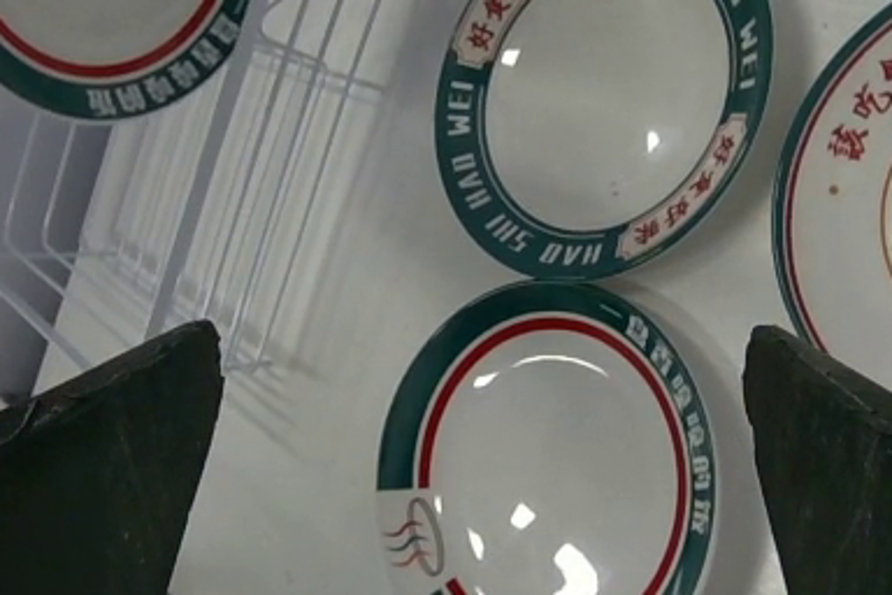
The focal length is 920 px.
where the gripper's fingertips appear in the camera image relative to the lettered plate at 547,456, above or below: Above
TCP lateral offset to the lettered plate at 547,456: Right by 0.9 inches
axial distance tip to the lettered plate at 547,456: 5.0 inches
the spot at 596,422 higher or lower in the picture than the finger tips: Lower
